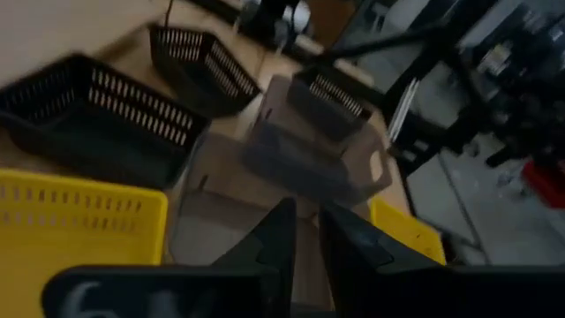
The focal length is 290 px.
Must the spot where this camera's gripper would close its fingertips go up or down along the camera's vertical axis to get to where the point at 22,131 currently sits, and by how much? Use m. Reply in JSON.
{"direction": "up", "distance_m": 0.044}

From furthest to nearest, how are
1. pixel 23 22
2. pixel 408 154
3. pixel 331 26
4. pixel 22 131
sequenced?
pixel 331 26, pixel 408 154, pixel 23 22, pixel 22 131

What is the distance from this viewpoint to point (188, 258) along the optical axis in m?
0.275

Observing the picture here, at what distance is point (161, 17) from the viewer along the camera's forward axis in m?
0.460

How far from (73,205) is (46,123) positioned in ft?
0.391

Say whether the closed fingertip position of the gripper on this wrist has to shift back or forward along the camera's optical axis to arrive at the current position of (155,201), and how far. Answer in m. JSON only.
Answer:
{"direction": "forward", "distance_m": 0.126}

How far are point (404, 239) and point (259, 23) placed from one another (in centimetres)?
53.5

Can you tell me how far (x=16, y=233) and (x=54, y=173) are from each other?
6.1 centimetres

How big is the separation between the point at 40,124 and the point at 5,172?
0.353 ft

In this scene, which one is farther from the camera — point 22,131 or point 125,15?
point 125,15

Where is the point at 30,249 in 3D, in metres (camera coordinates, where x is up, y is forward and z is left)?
(-0.067, 0.215, 0.193)

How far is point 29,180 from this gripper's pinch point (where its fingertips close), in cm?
21.0

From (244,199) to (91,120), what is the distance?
19.0cm

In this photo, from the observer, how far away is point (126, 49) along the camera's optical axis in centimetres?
41.3

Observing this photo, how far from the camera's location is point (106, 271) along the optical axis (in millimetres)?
34

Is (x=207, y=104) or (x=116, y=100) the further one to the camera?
(x=207, y=104)

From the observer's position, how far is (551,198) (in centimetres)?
321.8

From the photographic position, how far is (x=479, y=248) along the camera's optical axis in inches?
87.59

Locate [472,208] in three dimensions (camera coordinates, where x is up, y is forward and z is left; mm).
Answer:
(-434, 2608, -1731)

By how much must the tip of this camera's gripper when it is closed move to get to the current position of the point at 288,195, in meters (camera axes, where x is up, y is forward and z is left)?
(-0.024, 0.250, 0.006)

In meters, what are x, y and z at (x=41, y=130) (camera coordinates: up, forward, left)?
(0.026, 0.231, 0.200)

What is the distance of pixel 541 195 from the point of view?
129.75 inches

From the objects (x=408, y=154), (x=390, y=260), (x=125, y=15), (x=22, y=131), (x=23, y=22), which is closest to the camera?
(x=390, y=260)

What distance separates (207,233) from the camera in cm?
30.0

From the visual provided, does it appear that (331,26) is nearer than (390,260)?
No

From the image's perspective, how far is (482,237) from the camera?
7.735ft

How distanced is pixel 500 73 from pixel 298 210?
793 mm
